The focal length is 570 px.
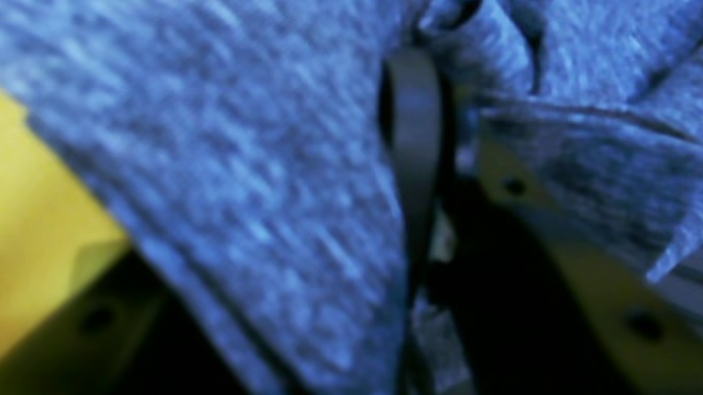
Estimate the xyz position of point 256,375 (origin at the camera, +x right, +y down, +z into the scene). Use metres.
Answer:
(-0.012, 0.022, 0.076)

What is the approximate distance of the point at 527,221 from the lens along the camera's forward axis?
3.06 inches

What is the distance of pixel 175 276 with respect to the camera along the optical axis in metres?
0.073

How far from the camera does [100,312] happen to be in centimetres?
7.0

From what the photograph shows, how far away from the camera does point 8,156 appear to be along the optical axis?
9.7cm

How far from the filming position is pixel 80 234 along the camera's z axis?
0.349 feet

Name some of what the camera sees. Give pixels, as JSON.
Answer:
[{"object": "T-shirt", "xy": [228, 14]}]

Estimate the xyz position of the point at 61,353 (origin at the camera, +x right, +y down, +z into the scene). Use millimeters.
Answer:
(-30, 16, 62)

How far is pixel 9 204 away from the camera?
100mm

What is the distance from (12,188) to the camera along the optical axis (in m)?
0.099

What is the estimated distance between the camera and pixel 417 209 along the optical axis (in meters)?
0.093
